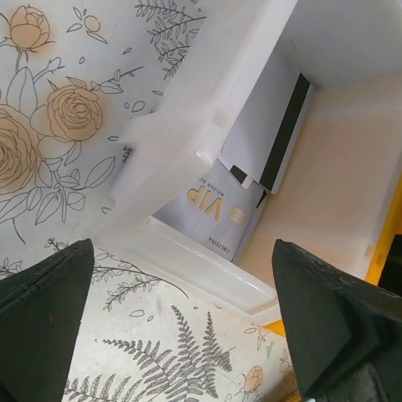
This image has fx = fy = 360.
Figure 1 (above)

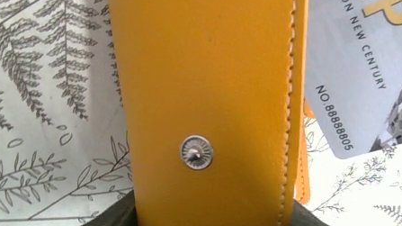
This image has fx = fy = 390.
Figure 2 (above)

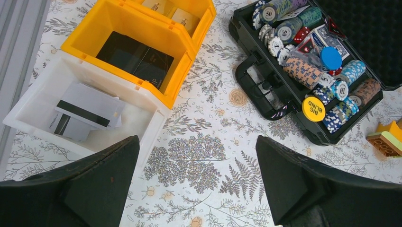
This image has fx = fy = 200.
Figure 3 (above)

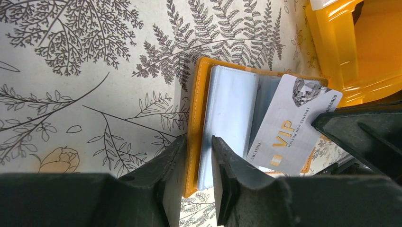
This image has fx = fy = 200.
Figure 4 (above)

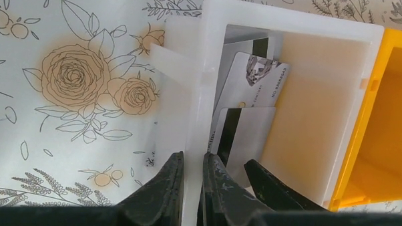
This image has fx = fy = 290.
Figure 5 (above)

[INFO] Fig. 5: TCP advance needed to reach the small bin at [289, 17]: 4.0 centimetres.
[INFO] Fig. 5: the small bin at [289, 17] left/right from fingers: Right: 4.3 centimetres.
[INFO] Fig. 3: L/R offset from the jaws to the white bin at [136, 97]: Left: 10.3 centimetres.
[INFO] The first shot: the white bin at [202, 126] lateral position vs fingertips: Right: 0.7 centimetres.
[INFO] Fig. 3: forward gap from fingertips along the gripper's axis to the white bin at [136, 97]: 14.9 centimetres.
